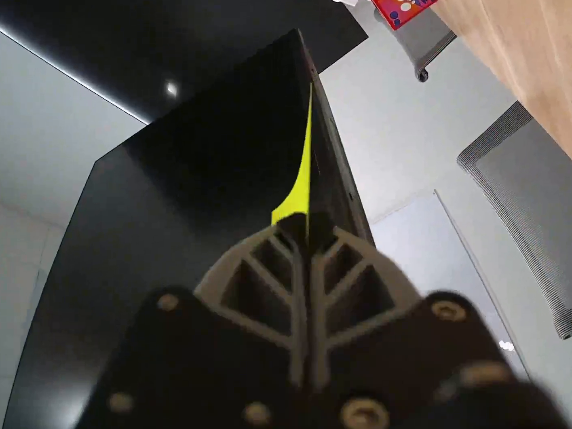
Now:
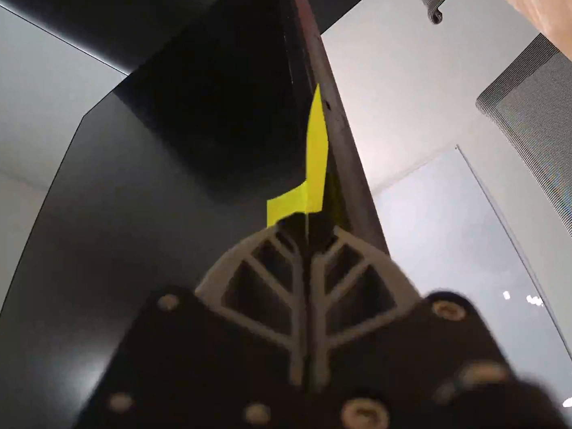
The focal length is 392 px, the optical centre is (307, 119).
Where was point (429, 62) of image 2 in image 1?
[411, 110]
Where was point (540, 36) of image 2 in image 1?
[517, 104]
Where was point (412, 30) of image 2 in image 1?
[400, 85]
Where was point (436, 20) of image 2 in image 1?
[423, 79]
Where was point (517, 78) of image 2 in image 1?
[495, 139]
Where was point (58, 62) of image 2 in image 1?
[50, 89]
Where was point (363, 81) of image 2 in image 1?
[348, 124]
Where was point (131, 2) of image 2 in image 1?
[130, 38]
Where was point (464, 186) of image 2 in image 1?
[440, 230]
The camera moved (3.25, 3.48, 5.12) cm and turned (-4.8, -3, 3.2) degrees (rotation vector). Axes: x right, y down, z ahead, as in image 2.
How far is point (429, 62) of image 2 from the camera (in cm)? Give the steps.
Same point in image 1: (411, 110)
Lens distortion: small
Without the rotation = (411, 110) rotated by (4.8, 3, -3.2) degrees = (432, 70)
Shift in y = 70 − 62 = 8 px, too small to triangulate
Depth by eye ≈ 205.7 cm
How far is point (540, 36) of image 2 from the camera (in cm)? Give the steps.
Same point in image 1: (517, 104)
Lens distortion: too large to triangulate
Depth by eye ≈ 77.6 cm
